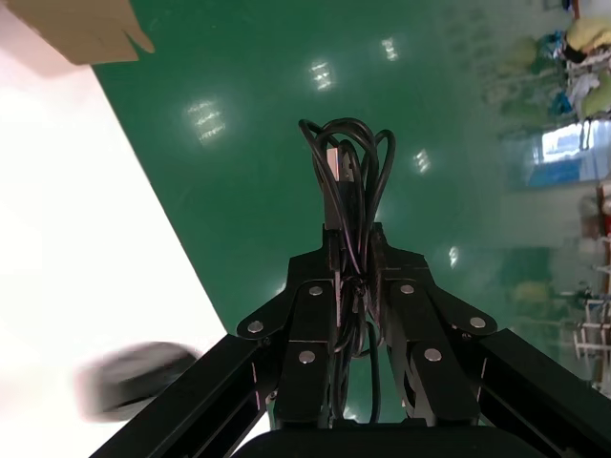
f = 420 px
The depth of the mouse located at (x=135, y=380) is 39.6 centimeters.
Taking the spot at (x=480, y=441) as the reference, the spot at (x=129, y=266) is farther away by 33.6 centimeters.
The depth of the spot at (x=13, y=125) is 33.8 centimeters.
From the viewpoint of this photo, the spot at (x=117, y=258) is 39.2 centimeters away.
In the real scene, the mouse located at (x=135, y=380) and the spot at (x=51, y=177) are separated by 19.6 centimeters, point to point.
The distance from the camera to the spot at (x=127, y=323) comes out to 39.5 centimeters.
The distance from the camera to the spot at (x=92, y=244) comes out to 37.6 centimeters.
